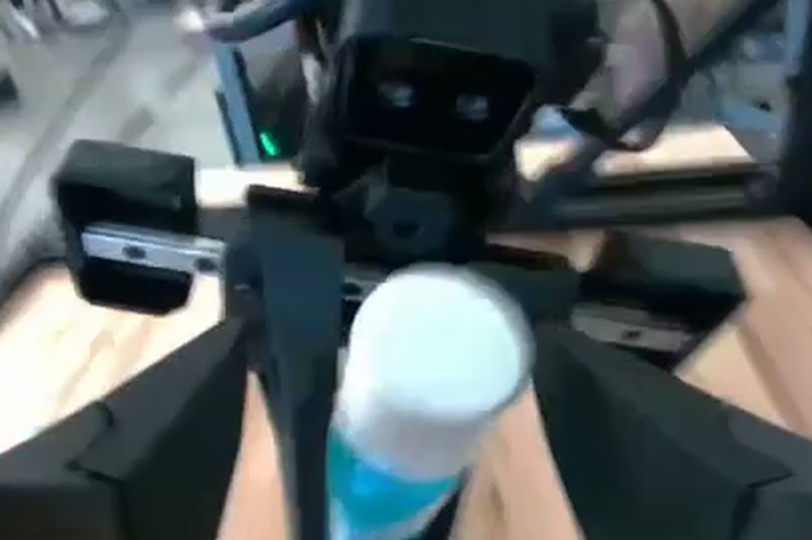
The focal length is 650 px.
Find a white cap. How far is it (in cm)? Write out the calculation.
Location: (435, 359)
Opposite edges: (352, 333), (501, 407)
Span in pixels = √((501 − 352)² + (407 − 333)²) = 166 px
Real span ≈ 2.1 cm
Distance = focal length × real span / span in pixels = 650 × 2.1 / 166 = 8.2 cm
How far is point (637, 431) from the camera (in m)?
0.08
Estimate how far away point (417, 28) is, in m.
0.13
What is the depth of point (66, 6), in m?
4.92
